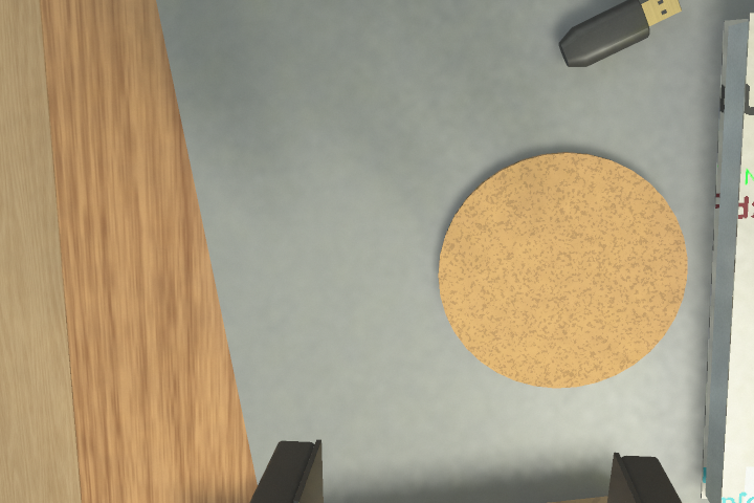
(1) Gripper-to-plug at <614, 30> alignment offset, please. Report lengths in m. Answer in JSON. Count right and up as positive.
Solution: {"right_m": 0.052, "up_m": 0.115}
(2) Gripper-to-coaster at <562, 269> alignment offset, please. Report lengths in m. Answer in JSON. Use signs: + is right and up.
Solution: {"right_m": 0.041, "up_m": 0.026}
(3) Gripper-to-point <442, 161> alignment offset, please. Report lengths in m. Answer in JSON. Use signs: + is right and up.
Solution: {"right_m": -0.008, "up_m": 0.068}
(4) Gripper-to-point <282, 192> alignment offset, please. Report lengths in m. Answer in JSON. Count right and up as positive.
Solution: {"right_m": -0.072, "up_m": 0.055}
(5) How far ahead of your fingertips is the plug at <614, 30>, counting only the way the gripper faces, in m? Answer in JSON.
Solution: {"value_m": 0.090}
